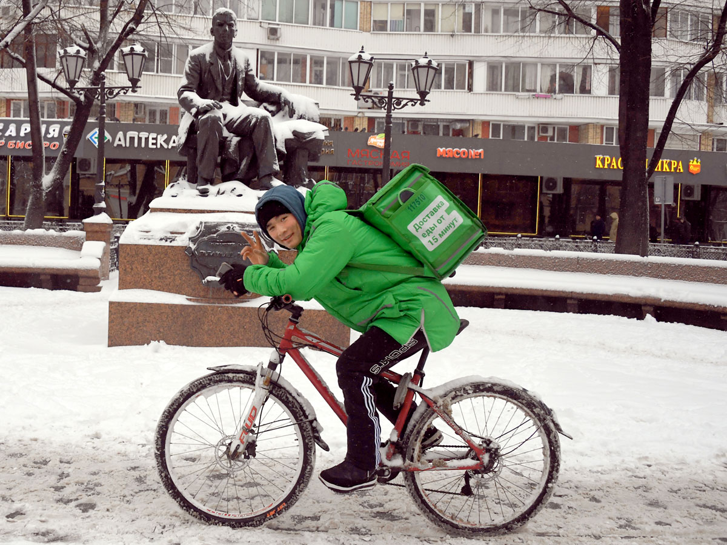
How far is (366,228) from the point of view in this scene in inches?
133

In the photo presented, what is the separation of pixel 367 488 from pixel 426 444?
0.34 metres

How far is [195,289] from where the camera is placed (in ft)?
24.8

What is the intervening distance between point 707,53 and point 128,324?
14.9 meters

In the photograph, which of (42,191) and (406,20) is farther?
(406,20)

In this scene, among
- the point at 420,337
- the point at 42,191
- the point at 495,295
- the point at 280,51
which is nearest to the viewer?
the point at 420,337

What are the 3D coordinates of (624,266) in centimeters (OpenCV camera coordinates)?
(442, -10, 1298)

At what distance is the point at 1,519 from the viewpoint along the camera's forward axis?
353cm

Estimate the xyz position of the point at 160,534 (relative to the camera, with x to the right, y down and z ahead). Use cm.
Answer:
(-90, 117, 342)

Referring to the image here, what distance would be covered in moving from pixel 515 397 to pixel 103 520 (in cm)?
198

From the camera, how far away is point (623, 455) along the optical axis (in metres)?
4.94

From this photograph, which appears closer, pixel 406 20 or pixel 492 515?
pixel 492 515

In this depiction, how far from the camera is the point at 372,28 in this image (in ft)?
121

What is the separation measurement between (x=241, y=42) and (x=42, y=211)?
1703 cm

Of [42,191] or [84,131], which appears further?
[84,131]

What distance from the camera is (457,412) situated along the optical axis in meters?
3.45

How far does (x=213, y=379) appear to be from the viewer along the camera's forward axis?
349 centimetres

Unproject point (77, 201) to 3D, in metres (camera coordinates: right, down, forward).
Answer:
(-11.74, -2.90, 31.58)

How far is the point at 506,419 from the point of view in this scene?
3508 millimetres

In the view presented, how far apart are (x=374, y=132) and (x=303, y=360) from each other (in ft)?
93.8

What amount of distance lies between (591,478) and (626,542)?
3.06 ft

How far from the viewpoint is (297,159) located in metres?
8.92

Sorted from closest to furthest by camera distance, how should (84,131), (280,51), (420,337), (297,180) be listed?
(420,337) → (297,180) → (84,131) → (280,51)
